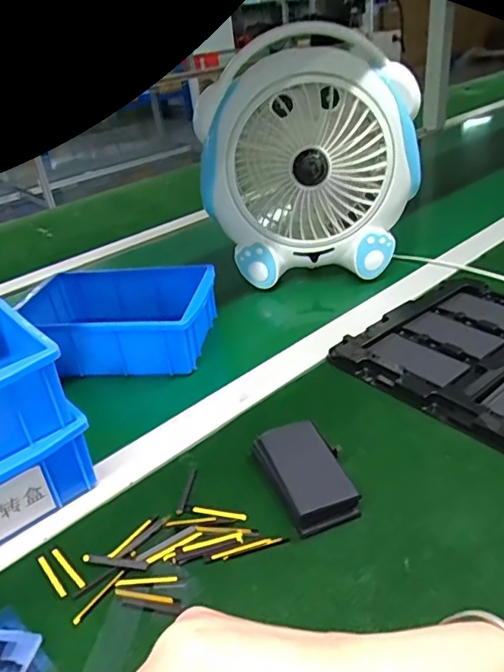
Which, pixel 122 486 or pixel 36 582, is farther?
pixel 122 486

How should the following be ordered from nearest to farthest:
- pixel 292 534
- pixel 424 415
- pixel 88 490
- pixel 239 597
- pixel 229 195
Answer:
pixel 239 597
pixel 292 534
pixel 88 490
pixel 424 415
pixel 229 195

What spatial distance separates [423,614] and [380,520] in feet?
0.220

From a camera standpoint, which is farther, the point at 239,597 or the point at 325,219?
the point at 325,219

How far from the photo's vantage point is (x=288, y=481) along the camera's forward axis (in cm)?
37.4

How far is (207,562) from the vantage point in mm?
345

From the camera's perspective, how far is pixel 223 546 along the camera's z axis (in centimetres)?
35.2

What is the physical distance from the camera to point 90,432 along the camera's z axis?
0.678 meters

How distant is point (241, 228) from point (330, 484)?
39.1 cm

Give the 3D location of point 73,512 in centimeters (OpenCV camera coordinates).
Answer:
(-13.1, 12.9, 39.0)

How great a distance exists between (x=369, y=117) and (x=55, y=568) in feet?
1.795

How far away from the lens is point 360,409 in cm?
46.5

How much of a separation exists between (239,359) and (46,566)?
15.84 inches

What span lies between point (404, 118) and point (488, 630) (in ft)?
1.880

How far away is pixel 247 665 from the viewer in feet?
0.589

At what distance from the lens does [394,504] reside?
367 mm

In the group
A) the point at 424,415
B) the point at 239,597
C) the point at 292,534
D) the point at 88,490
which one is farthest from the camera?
the point at 424,415

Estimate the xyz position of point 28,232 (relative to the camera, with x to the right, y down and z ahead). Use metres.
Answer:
(-0.423, -0.197, 1.008)

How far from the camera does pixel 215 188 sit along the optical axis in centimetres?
65.2

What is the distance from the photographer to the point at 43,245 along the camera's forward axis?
95.6cm

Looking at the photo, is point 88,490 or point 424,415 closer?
point 88,490

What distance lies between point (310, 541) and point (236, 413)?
149 mm

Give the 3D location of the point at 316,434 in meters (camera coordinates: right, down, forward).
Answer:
(0.050, 0.076, 0.410)
